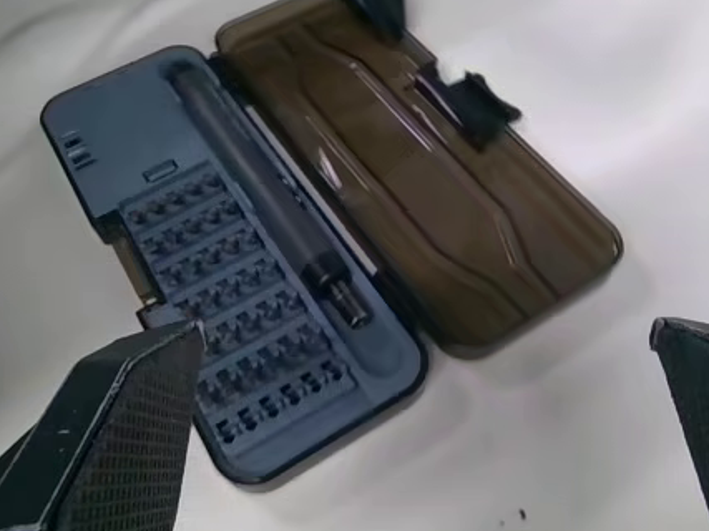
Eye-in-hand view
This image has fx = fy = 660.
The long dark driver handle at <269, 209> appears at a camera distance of 10.5in.
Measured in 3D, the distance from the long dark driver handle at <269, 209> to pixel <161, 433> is 7.5in.
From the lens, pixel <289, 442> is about 8.5in away.
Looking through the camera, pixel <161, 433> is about 3.2in away.
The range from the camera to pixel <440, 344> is 9.6in.
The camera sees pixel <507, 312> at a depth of 9.6in.
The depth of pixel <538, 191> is 10.7in.
